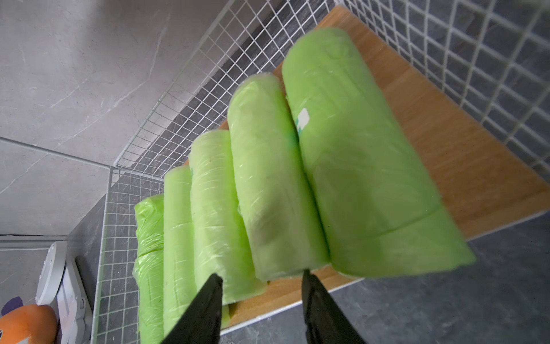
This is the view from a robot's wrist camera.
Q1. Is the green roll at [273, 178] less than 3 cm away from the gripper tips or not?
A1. No.

